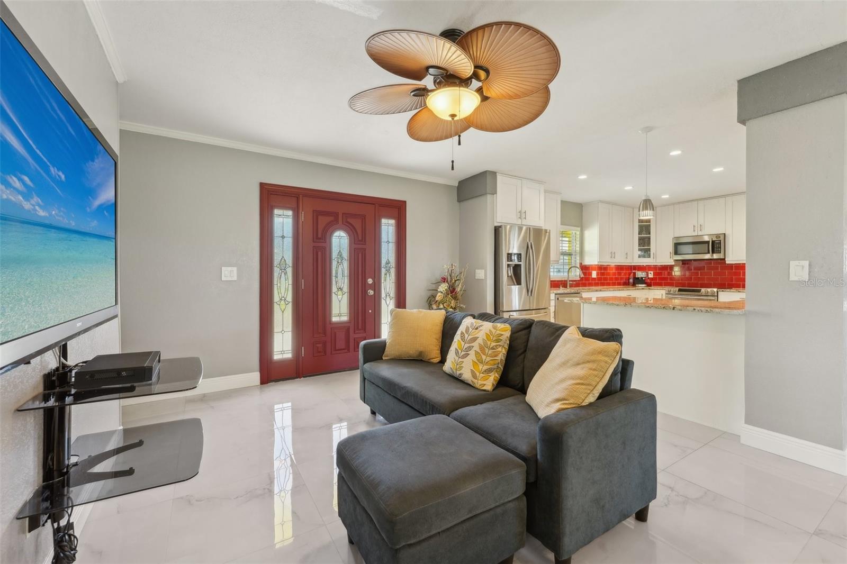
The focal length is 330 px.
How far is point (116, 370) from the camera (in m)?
1.368
